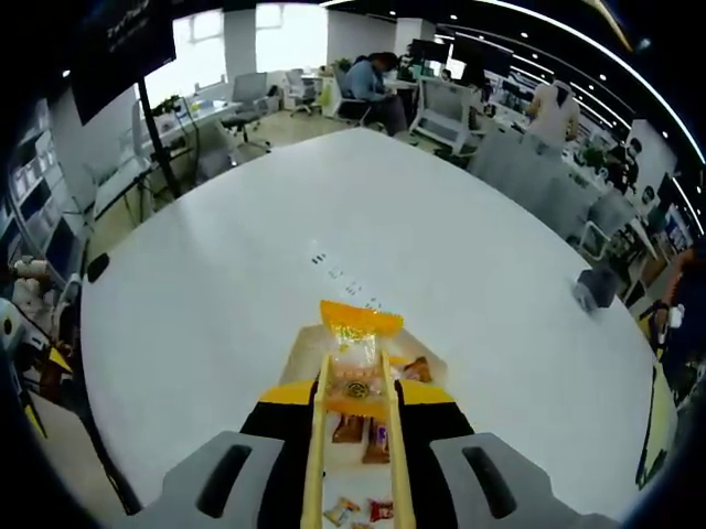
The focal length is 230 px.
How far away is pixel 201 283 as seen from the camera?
350 mm

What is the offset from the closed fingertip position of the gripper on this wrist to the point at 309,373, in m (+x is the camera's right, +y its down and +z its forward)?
(-0.072, 0.074, 0.147)

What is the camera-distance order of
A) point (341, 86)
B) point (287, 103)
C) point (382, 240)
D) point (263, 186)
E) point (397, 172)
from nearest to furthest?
point (382, 240) < point (263, 186) < point (397, 172) < point (341, 86) < point (287, 103)

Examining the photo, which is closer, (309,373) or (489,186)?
(309,373)

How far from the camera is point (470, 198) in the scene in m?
0.56

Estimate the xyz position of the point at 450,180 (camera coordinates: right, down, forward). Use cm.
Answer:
(27.8, -27.4, 61.8)

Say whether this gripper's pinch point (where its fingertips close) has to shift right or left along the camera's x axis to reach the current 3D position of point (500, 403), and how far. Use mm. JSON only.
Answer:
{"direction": "right", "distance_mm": 200}

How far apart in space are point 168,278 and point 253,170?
1.331 ft

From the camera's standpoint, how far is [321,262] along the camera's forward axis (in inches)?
15.57

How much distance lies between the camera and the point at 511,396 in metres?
0.26

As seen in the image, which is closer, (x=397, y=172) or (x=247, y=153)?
(x=397, y=172)

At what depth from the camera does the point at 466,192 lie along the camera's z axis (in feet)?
1.92

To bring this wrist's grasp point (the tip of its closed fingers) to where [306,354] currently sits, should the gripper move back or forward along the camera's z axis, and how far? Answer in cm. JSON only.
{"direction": "forward", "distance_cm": 15.8}

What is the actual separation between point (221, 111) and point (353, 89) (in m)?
1.18

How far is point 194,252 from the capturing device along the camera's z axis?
39.2 centimetres

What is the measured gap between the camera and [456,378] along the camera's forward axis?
28.4 cm

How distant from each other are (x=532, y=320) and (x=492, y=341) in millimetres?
117

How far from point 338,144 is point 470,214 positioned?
0.50 meters

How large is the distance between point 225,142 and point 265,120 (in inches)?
77.36

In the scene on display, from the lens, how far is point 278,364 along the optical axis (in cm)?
28.5

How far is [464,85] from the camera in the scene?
1110 millimetres

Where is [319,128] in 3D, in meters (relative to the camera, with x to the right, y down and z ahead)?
(-0.546, -2.073, 2.876)

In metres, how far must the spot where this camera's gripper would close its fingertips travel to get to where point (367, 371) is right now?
0.008

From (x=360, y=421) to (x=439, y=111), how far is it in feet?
6.41

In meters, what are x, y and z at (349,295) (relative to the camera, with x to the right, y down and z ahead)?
(-0.012, 0.037, 0.359)

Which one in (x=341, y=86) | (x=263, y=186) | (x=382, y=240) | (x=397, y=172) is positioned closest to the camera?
(x=382, y=240)

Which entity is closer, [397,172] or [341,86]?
[397,172]
